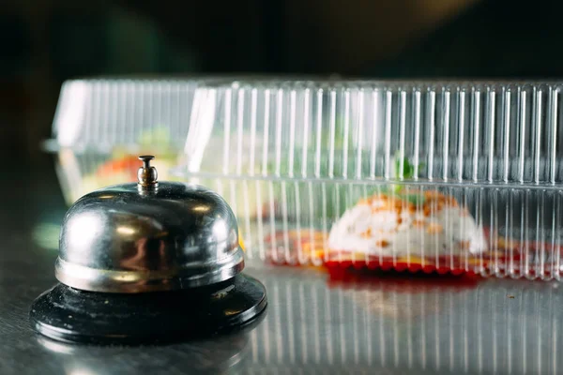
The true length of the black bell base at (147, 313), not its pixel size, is 3.4 inches.
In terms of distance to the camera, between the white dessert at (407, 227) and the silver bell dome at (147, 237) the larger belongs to the white dessert.
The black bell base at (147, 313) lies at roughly 16.6 inches from the camera.
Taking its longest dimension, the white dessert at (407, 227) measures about 2.6 inches.
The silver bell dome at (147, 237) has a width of 2.6 inches.
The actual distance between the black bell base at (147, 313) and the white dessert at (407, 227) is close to 5.3 inches.
